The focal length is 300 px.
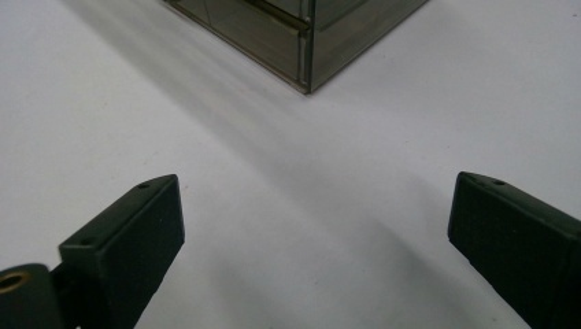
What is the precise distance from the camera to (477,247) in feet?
0.26

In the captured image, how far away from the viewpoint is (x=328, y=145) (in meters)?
0.14

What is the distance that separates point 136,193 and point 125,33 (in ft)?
0.52

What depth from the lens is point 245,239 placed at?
118mm

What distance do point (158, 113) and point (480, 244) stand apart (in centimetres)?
14.8

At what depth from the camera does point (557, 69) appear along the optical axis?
0.16m

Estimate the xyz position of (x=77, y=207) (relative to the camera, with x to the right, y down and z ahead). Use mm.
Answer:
(-90, 18, 126)

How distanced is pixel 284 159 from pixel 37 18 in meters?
0.20

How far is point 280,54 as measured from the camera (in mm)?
146

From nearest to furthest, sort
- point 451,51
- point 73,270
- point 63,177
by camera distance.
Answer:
point 73,270
point 63,177
point 451,51

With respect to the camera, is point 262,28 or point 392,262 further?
point 262,28

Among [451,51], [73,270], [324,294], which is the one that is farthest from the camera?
[451,51]

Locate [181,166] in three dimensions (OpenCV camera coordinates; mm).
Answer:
(-49, 1, 135)

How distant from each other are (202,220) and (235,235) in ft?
0.05

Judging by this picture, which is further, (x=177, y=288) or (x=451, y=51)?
(x=451, y=51)

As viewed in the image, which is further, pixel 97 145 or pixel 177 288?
pixel 97 145

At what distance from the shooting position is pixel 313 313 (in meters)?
0.10

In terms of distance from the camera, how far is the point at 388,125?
0.14 meters

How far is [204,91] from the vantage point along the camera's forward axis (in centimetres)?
16.0

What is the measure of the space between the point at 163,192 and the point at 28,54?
17.6 centimetres

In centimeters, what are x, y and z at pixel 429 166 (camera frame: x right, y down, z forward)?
(6.3, 0.0, 13.2)

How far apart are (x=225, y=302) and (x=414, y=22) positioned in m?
0.19

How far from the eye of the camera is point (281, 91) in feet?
0.52
